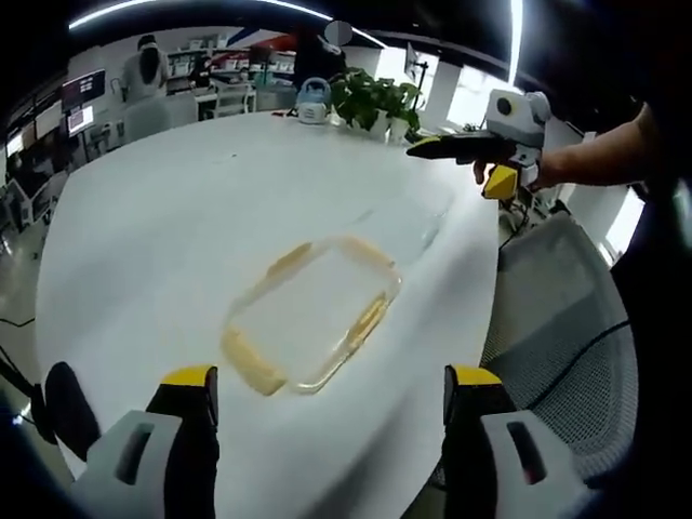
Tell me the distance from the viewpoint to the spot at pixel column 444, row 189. 55.8 centimetres
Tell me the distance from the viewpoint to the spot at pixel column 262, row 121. 78.7 centimetres
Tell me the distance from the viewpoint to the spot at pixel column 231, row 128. 67.2 centimetres
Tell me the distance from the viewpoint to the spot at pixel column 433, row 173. 64.2 centimetres
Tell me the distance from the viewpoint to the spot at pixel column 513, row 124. 18.4 centimetres
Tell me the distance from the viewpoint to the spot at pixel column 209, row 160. 43.2 centimetres
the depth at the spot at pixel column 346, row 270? 26.3 centimetres
